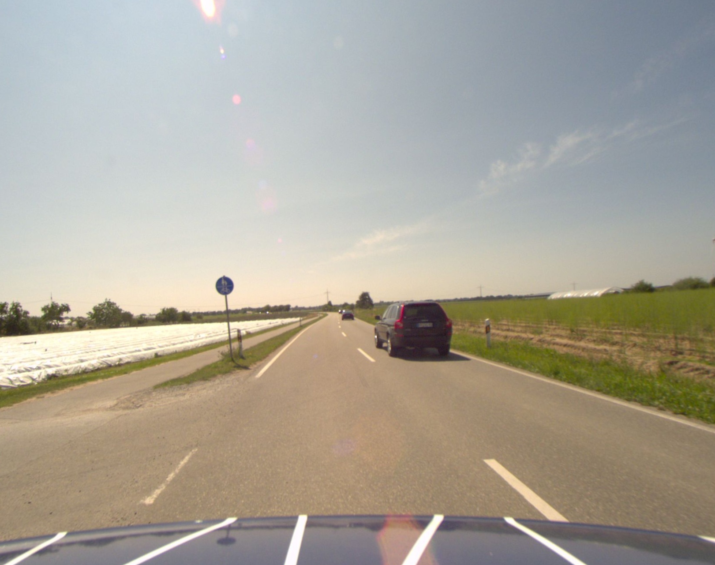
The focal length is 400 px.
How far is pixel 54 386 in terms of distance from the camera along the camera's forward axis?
1117 cm

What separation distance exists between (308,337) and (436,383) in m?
15.6

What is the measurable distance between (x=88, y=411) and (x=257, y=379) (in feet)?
12.0

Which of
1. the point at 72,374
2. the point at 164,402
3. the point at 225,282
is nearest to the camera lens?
the point at 164,402

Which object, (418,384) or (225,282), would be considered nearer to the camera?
(418,384)

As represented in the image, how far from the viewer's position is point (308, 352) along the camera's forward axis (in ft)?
51.1

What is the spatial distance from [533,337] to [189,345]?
20.9 meters

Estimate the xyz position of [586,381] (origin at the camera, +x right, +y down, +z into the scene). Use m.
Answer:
(4.33, 1.93, 8.32)

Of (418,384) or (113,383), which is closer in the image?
(418,384)

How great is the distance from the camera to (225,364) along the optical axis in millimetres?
12477

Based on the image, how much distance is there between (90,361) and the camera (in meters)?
18.1

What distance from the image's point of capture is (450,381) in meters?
9.21

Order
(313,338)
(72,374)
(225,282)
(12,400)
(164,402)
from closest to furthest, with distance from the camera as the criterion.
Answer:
1. (164,402)
2. (12,400)
3. (225,282)
4. (72,374)
5. (313,338)

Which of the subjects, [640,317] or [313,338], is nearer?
[640,317]

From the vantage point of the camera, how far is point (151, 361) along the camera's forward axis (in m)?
16.9

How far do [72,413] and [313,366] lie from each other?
20.8 ft

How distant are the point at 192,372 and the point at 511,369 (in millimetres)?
9478

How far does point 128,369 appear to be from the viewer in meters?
14.5

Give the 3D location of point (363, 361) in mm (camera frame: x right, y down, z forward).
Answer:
(105, 2499, 12559)

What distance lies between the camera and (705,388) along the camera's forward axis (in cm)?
959

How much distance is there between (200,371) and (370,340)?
978 centimetres

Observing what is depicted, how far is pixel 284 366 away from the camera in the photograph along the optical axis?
39.2 feet

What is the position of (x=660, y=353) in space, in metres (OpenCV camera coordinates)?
(9.20, 2.26, 13.73)
